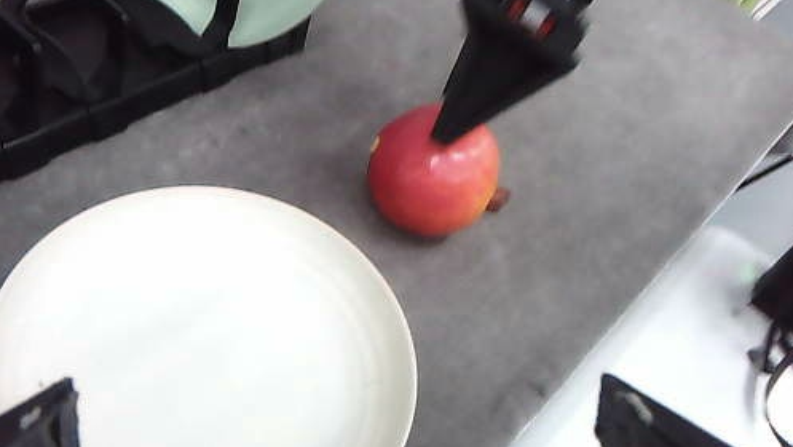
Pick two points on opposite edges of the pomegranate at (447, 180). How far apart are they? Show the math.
Actual size ~ 8.0 cm
Opposite edges: (374, 142), (490, 202)
Size in pixels = sqrt((490 - 374)**2 + (202 - 142)**2) = 131 px
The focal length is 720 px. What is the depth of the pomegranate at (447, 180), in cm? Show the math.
Distance = focal length * actual size / size in pixels = 720 * 8.0 / 131 = 44.0 cm
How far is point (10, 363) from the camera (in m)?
0.327
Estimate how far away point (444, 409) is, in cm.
38.9
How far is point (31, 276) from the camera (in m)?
0.352
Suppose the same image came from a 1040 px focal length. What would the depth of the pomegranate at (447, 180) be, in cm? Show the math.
Distance = focal length * actual size / size in pixels = 1040 * 8.0 / 131 = 63.5 cm
